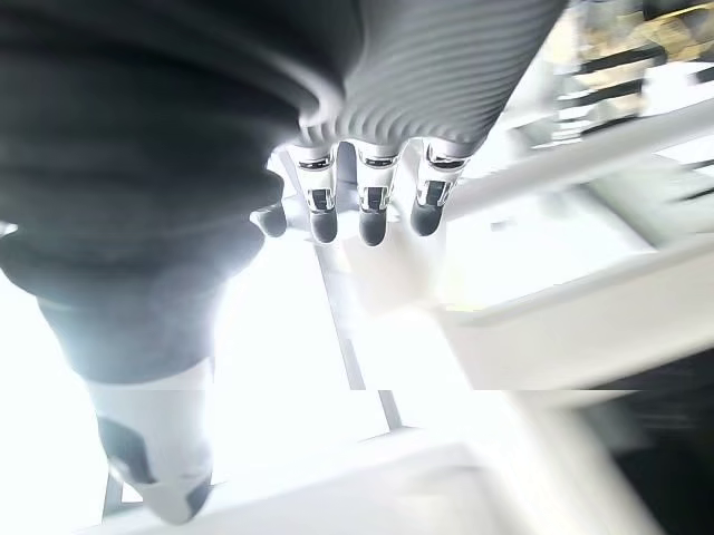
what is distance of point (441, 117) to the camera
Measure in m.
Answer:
about 0.09 m
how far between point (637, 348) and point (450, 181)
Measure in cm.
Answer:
about 36 cm
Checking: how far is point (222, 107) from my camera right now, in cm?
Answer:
about 5 cm
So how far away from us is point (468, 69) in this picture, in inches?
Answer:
about 3 in
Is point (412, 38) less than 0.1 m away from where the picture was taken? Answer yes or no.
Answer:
yes
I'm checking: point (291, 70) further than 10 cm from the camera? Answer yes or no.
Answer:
no
